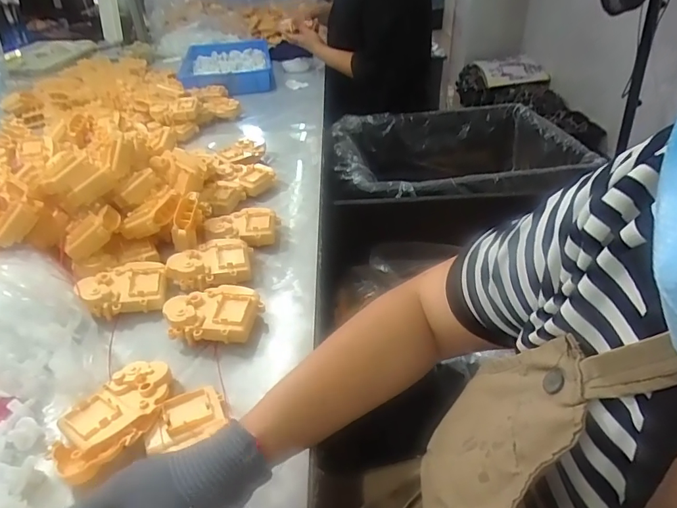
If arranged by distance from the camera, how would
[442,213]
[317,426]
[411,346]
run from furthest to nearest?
1. [442,213]
2. [411,346]
3. [317,426]

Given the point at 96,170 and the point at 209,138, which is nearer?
the point at 96,170

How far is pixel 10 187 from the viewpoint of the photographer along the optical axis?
0.65 meters

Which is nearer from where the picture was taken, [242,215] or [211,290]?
[211,290]

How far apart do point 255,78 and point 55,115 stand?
514mm

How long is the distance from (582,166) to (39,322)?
105.1 centimetres

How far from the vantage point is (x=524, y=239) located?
0.30m

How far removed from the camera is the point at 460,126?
1.37m

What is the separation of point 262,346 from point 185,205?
23.5 centimetres

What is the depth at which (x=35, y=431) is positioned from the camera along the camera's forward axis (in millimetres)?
411

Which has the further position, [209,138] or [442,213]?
[209,138]

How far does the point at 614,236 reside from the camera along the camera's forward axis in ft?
0.76

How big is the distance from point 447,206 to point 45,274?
0.70 meters

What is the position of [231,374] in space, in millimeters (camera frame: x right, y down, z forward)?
(-109, 122, 464)

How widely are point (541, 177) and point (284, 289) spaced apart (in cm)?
68.9

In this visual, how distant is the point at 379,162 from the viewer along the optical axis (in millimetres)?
1336

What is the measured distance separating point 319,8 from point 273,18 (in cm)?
85.3

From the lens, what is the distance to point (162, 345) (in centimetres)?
50.9

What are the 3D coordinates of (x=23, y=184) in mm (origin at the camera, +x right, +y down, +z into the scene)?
(-449, -99, 648)

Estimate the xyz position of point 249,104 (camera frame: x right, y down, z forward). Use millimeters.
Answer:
(-251, -419, 1280)

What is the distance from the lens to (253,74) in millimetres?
1284

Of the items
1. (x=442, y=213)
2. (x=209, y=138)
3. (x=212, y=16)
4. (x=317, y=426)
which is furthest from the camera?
(x=212, y=16)

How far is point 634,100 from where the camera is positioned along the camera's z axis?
1844 millimetres
